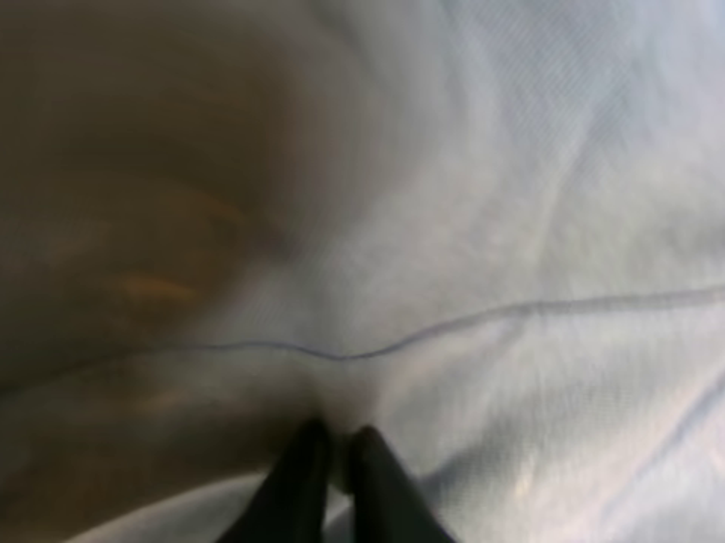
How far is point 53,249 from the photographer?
0.075m

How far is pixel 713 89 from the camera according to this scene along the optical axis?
88 mm

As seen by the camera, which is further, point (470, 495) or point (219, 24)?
point (470, 495)

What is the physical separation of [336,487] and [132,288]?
0.057 metres

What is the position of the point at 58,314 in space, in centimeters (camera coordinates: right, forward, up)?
(-5.0, 7.8, -0.7)

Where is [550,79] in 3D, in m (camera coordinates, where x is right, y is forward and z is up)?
(0.031, 0.081, 0.032)

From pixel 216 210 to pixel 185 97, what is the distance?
0.69 inches

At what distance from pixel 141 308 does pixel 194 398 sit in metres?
0.020

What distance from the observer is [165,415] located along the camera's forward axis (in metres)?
0.088

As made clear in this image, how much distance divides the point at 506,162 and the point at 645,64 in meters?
0.028

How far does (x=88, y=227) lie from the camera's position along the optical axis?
7.5cm

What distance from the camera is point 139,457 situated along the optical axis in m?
0.090

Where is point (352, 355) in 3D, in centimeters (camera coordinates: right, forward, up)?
(-0.2, 9.2, -1.6)

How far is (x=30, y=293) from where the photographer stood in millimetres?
76

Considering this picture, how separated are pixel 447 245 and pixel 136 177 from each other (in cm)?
5.3

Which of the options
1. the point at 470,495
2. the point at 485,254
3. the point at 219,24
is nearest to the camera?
the point at 219,24

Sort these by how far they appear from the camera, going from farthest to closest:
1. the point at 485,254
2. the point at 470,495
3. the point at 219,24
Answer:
the point at 470,495
the point at 485,254
the point at 219,24

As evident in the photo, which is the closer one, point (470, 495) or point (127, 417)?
point (127, 417)

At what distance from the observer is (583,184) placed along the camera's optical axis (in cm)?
9.0

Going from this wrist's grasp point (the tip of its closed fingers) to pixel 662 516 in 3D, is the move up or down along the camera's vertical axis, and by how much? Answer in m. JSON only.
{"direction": "down", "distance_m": 0.029}

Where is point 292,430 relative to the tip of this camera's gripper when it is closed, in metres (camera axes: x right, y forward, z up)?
(-0.009, 0.000, 0.003)

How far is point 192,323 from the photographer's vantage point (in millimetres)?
83

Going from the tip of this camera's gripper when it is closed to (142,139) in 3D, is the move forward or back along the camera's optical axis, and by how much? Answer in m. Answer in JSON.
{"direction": "back", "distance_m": 0.023}

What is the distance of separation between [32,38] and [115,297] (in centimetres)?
3.9

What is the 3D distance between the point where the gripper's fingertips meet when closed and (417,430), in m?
0.018

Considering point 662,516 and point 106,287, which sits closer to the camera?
point 106,287

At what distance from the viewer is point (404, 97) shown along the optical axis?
0.255 ft
